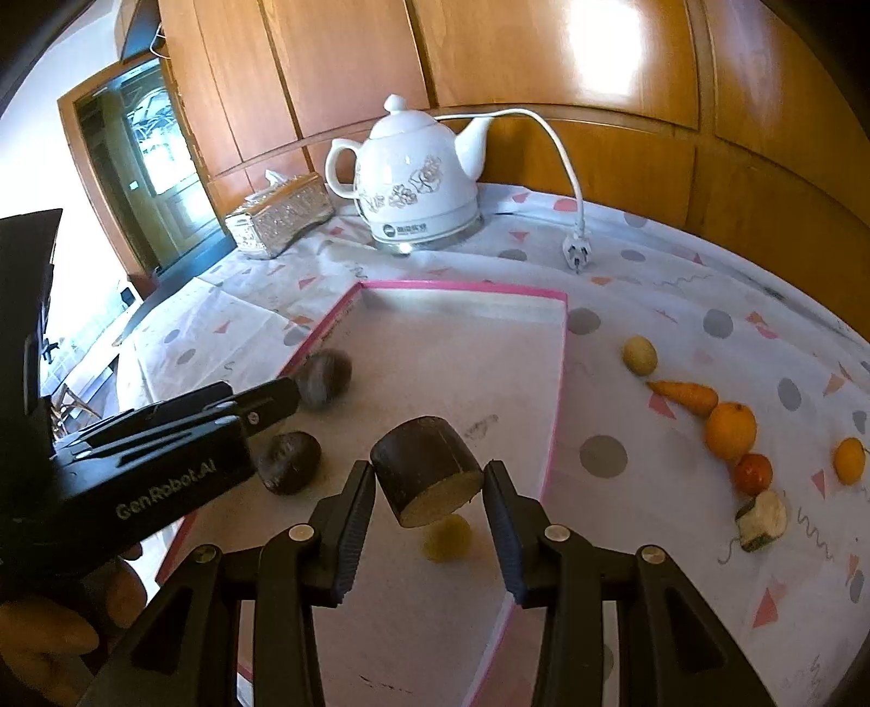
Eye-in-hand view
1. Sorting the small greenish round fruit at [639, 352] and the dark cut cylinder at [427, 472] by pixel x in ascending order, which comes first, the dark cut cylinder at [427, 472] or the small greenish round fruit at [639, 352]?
the dark cut cylinder
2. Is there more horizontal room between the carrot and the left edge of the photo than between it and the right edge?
yes
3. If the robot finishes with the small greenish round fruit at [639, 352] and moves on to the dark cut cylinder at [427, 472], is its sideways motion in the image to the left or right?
left
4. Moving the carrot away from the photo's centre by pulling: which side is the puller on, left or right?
right
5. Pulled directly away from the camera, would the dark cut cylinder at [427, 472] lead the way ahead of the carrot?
no
